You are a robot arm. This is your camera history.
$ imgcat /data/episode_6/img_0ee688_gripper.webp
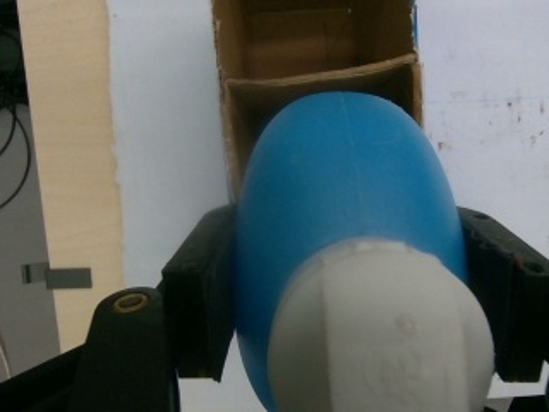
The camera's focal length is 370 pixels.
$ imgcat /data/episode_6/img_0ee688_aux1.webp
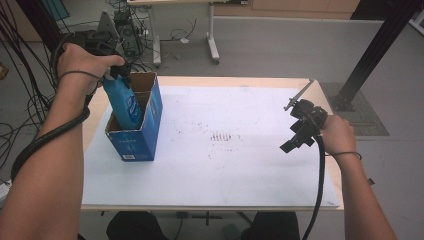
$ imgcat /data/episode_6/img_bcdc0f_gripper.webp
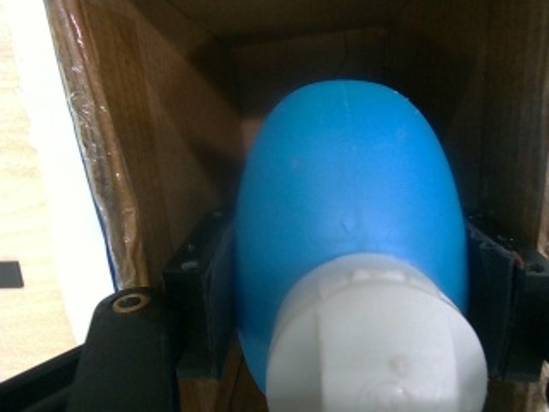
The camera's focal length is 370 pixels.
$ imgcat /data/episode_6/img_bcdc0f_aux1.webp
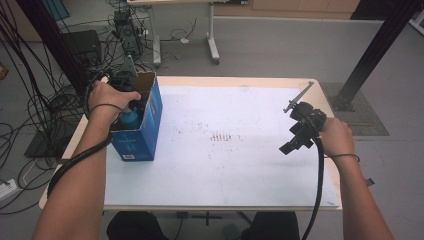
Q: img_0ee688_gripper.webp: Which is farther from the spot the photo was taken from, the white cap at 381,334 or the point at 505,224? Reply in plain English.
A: The point at 505,224 is deeper.
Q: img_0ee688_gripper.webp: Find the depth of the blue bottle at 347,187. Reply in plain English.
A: 7.5 centimeters from the camera.
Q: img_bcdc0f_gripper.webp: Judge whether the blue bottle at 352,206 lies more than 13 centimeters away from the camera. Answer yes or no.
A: no
